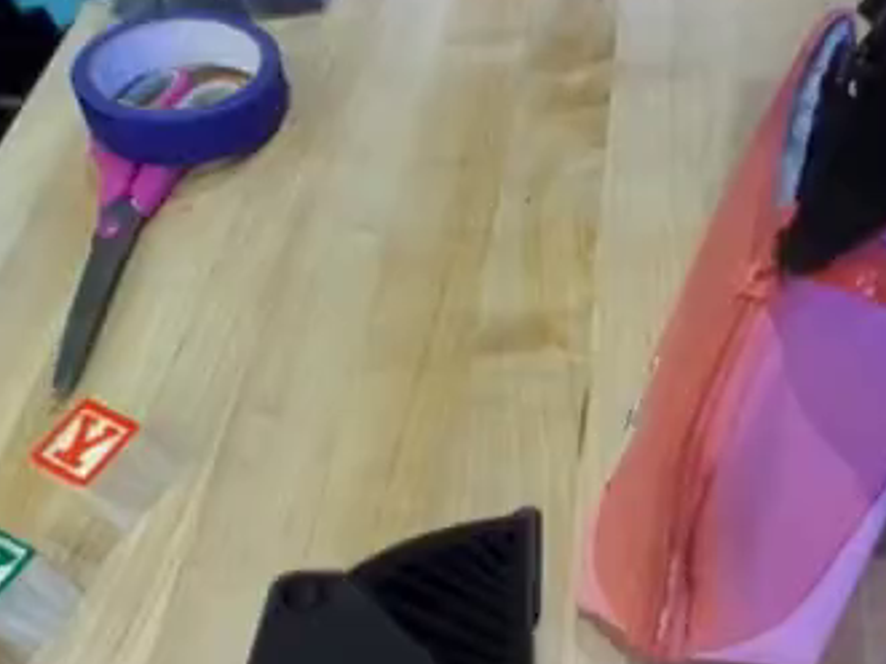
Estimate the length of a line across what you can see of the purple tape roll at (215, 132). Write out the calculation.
Actual span ≈ 9.4 cm
Opposite edges: (78, 103), (285, 77)
Span in the image = √((285 - 78)² + (103 - 77)²) = 209 px
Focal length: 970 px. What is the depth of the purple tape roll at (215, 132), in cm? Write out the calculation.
Distance = focal length · actual span / span in the image = 970 · 9.4 / 209 = 43.6 cm
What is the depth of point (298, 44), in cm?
52.3
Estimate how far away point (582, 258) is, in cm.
40.4
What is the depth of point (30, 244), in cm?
45.5
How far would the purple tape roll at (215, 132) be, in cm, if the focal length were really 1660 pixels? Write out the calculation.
Distance = focal length · actual span / span in the image = 1660 · 9.4 / 209 = 74.7 cm
